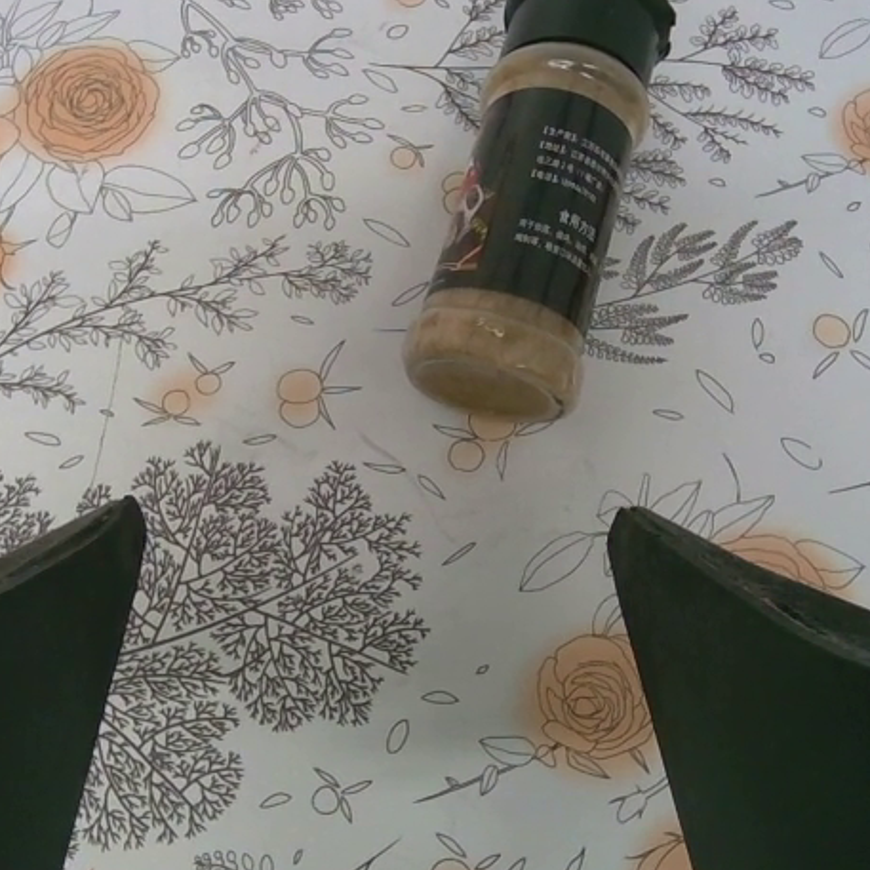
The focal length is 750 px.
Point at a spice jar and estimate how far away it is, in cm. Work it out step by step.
Position in the image: (541, 202)
Endpoints: (469, 168), (618, 207)
Size in the image = sqrt((618 - 469)^2 + (207 - 168)^2) = 154 px
True size: about 3.4 cm
Depth = focal length * true size / size in the image = 750 * 3.4 / 154 = 16.6 cm
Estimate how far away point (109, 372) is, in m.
0.18
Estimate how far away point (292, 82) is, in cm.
20.8
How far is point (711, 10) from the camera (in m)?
0.21
